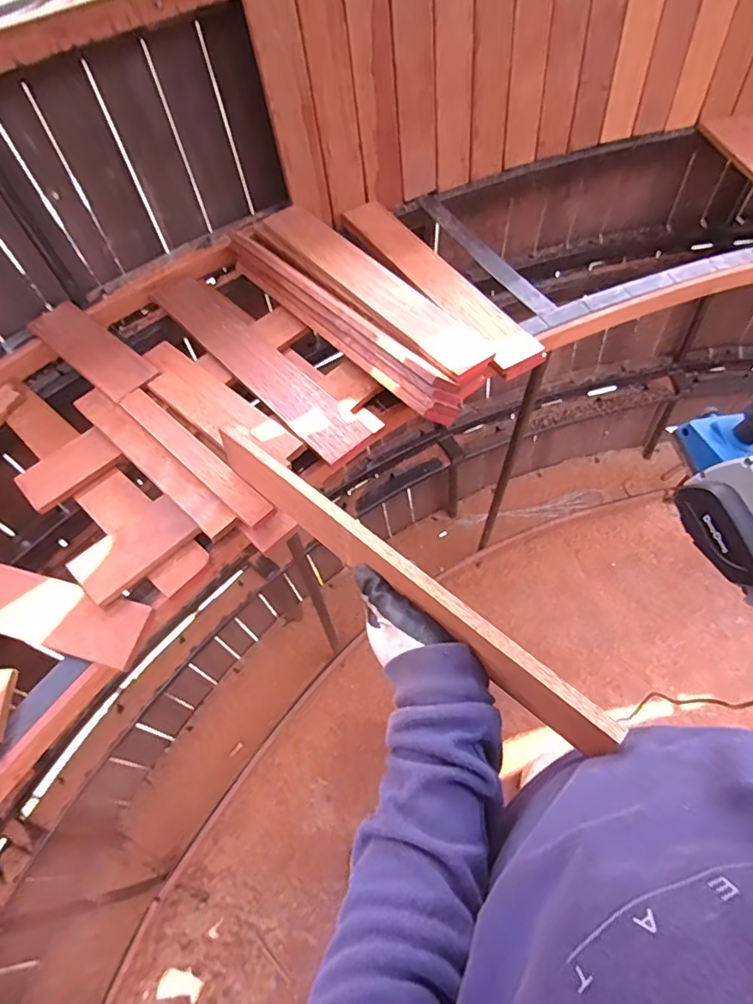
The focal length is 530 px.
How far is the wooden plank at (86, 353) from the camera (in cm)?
68.3
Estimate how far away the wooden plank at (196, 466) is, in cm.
58.6
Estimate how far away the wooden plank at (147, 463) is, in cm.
59.7
